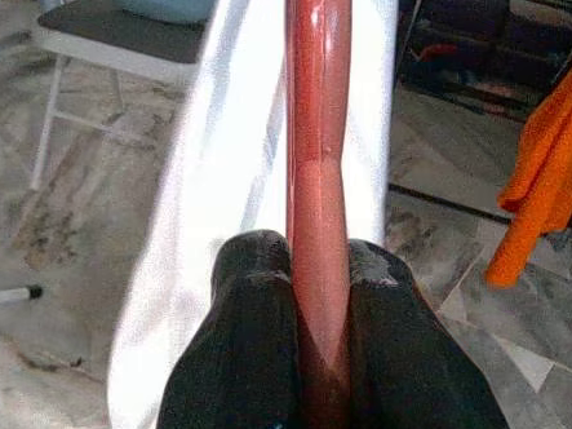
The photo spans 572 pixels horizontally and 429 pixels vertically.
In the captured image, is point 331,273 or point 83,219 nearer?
point 331,273

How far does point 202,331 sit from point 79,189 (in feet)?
4.029

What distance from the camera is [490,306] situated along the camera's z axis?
1208 millimetres

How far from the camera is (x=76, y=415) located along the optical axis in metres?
0.824

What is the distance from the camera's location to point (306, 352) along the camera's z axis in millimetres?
72

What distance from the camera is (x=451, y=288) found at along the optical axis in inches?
48.32

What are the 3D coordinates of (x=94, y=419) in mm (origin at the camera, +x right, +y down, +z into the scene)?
(-307, 329, 825)

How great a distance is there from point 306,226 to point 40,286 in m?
1.014

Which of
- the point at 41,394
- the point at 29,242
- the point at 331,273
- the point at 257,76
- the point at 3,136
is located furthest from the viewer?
the point at 3,136

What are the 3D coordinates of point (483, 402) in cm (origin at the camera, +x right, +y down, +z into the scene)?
(2.3, 2.2, 6.2)

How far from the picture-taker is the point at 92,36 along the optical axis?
38.33 inches

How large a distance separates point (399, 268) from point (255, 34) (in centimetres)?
8.5

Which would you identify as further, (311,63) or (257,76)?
(257,76)

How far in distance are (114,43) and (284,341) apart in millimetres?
1020

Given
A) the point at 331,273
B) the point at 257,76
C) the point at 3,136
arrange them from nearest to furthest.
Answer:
the point at 331,273 → the point at 257,76 → the point at 3,136

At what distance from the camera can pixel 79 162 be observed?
127.4cm

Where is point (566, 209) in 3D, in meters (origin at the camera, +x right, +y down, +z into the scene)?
(0.531, -0.008, 1.007)

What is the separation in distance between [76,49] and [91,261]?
16.15 inches

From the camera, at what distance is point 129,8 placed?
109.0cm

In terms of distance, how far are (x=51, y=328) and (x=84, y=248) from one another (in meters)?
0.202

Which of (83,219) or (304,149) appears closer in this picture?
(304,149)

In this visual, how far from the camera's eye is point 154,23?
1.074m

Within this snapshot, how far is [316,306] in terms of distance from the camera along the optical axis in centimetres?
7.4
